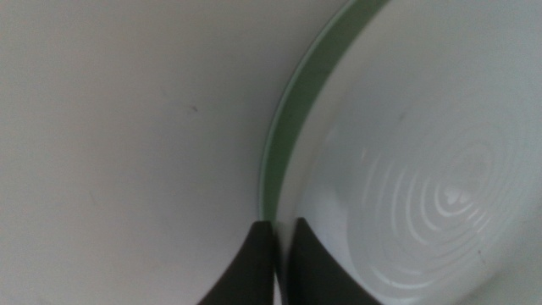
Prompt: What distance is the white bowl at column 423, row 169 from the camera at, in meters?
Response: 0.134 m

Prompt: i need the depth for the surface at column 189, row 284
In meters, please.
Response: 0.159 m

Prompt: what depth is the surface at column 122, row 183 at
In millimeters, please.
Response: 141 mm

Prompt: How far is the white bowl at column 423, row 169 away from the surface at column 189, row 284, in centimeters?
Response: 10.3 cm

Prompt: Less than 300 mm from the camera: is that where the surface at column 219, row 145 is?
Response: Yes

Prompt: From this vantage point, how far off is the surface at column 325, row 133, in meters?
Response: 0.122 m

